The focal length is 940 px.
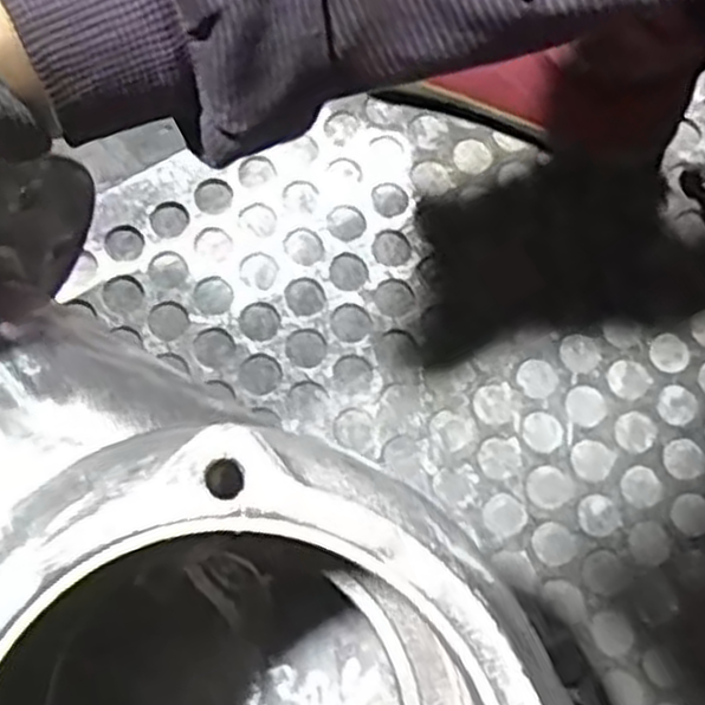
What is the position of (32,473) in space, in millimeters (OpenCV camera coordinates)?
(-98, 37, 282)

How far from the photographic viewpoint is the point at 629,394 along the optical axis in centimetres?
50.8

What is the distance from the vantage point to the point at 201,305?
0.48 m

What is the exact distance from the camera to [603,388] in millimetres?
507

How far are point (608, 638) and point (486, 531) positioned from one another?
7.3cm

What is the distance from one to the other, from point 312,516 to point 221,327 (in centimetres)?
24.1

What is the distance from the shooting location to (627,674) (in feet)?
1.58

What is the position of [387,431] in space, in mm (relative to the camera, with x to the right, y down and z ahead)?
(16, 39, 484)

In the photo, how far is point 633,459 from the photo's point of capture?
1.648 ft

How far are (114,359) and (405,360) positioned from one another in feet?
0.67

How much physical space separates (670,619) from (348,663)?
6.30 inches

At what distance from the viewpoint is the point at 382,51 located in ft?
0.80

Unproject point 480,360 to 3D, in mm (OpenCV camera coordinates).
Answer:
(64, 3, 501)

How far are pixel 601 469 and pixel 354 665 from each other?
0.522 feet

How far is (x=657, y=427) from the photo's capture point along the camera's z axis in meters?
0.51

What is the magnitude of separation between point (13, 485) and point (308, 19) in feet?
0.53

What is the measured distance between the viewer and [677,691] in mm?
484

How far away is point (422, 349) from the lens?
19.50 inches
